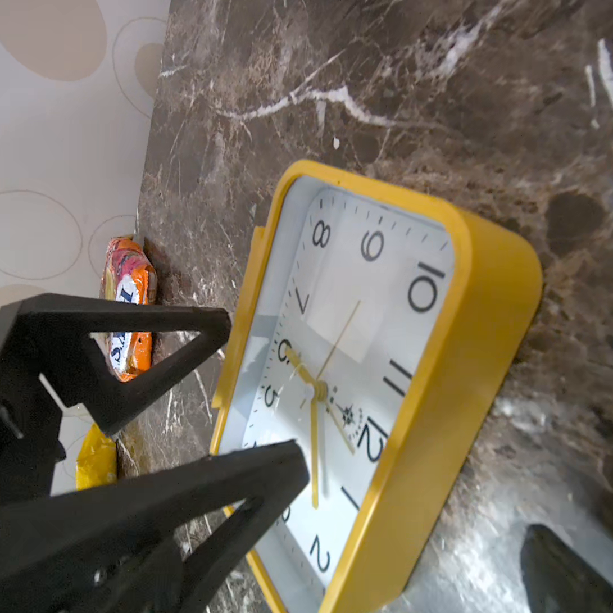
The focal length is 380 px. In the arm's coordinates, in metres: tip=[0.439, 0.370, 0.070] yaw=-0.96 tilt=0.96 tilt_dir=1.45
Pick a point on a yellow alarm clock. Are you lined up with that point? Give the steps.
Yellow alarm clock: at (391, 294)
Going straight down, the gripper lands at: (463, 502)
Gap right in the image ~ -0.006 m
Gap up in the image ~ 0.065 m
Image right, in the arm's axes = (cos(yaw), sin(yaw)) = (cos(-0.96), sin(-0.96)) = (0.574, -0.819)
Image up, in the arm's axes = (-sin(yaw), cos(yaw)) = (0.819, 0.574)
Move = gap right * image right + gap up * image up = -0.006 * (0.574, -0.819) + 0.065 * (0.819, 0.574) = (0.050, 0.042) m
New position = tip + move = (0.439, 0.370) + (0.050, 0.042) = (0.489, 0.412) m
Length of the move = sqrt(0.050**2 + 0.042**2) = 0.065 m
Lined up (within 0.02 m)? 0.065 >= 0.02, so no
